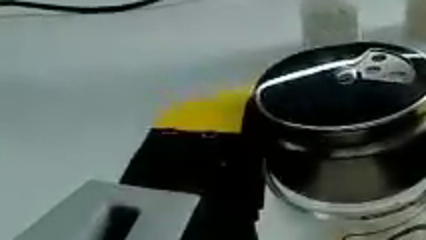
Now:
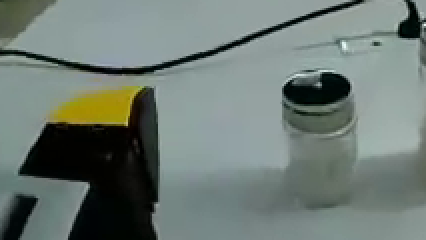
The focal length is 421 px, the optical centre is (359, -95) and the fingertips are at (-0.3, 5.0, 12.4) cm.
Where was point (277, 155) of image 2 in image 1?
[281, 39]
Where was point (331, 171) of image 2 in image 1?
[343, 19]
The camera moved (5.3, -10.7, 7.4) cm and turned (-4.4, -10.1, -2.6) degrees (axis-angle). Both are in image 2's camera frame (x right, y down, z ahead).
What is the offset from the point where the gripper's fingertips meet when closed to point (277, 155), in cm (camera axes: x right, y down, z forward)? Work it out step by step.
Match in image 1: (281, 39)
Lens distortion: too large to triangulate
Depth by eye ≈ 27.7 cm
Right of the camera ≈ -6.3 cm
Down from the camera ≈ 19.1 cm
Offset = (right, down, depth) - fingertips = (-6.3, 19.1, 27.7) - (-0.3, 5.0, 12.4) = (-6.0, 14.1, 15.3) cm
Between the fingers? no
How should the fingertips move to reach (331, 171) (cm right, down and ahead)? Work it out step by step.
Match in image 1: (343, 19)
Lens distortion: too large to triangulate
Depth by eye ≈ 22.0 cm
Right of the camera ≈ -1.7 cm
Down from the camera ≈ 16.2 cm
Offset = (right, down, depth) - fingertips = (-1.7, 16.2, 22.0) - (-0.3, 5.0, 12.4) = (-1.4, 11.2, 9.6) cm
Between the fingers? no
